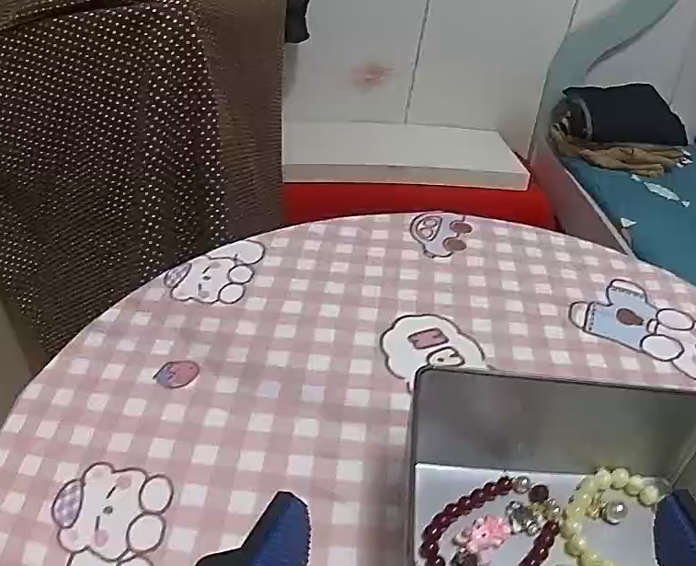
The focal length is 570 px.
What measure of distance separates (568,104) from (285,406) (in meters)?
1.370

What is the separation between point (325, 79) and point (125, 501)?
55.80 inches

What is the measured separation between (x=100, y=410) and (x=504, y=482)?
8.61 inches

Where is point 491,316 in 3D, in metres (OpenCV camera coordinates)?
(0.094, 0.021, 0.366)

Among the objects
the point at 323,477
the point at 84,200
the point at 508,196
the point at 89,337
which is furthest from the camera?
the point at 508,196

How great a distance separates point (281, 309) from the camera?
14.34 inches

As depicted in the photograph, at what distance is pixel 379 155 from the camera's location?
1.374 meters

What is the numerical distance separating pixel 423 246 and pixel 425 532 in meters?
0.244

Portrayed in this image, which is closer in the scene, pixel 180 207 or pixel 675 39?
pixel 180 207

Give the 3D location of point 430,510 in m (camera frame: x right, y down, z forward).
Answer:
(0.035, 0.103, 0.243)

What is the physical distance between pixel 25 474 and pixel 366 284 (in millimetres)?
248

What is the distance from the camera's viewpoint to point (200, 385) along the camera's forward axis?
309 mm

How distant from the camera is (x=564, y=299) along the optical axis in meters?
0.385

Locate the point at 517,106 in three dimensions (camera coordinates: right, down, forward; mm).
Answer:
(469, -526, 1558)

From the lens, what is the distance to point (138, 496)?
24.8 centimetres

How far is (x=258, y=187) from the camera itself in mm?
1089

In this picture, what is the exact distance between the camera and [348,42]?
4.738 feet

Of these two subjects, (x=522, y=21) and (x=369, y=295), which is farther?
(x=522, y=21)

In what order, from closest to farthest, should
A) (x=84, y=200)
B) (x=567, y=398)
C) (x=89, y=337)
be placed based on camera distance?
1. (x=567, y=398)
2. (x=89, y=337)
3. (x=84, y=200)

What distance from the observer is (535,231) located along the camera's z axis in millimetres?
462

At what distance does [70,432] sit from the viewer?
0.278 m

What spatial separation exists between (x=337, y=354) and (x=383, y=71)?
1.323 meters

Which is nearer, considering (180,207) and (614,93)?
(180,207)
